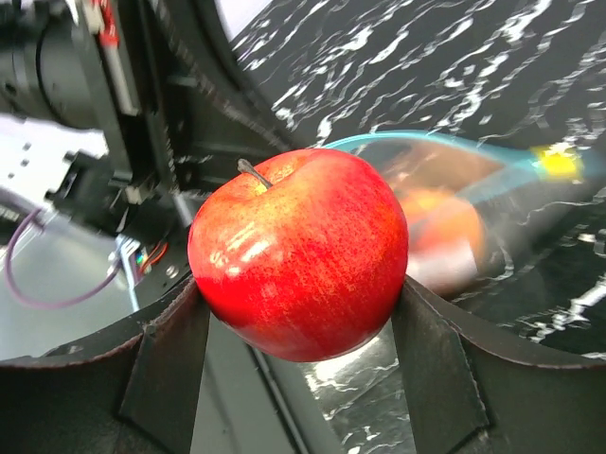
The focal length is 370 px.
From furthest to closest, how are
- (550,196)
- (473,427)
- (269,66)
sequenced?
(269,66)
(550,196)
(473,427)

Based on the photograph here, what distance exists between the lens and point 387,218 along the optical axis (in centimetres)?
11.6

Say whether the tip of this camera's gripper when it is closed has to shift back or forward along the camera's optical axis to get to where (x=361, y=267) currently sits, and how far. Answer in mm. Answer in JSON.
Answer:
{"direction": "back", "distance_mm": 40}

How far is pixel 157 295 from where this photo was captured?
475 millimetres

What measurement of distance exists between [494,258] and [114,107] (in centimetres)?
29.1

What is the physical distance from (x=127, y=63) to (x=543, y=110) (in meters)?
0.345

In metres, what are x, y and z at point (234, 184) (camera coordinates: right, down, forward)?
(-0.025, -0.016, 0.129)

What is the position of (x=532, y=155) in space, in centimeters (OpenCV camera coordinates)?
(19.9, -6.6, 32.3)

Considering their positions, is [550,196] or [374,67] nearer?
[550,196]

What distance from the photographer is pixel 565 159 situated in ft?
1.012

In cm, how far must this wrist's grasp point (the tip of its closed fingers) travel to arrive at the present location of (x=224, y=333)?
28.8

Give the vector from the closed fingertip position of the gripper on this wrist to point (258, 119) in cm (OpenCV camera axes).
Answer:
(-2.2, -7.4, 3.3)

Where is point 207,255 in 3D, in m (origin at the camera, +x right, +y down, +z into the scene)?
(-0.031, 0.008, 0.114)

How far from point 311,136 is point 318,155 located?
34.6 cm

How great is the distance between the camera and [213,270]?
0.113 meters

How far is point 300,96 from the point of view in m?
0.499

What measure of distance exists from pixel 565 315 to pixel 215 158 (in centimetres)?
26.8

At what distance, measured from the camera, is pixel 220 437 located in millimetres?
359

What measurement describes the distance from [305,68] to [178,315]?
0.484 metres

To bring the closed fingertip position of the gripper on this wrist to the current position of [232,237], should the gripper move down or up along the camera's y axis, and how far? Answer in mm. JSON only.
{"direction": "up", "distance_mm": 17}

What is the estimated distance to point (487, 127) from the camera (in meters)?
0.353

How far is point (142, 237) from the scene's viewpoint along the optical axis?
0.485 meters

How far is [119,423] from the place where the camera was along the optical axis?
0.072 meters

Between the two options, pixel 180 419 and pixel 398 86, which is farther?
pixel 398 86

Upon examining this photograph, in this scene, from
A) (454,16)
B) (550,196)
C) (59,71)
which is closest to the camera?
(59,71)

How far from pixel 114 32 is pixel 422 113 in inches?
12.80

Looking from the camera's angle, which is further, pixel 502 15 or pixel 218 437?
pixel 502 15
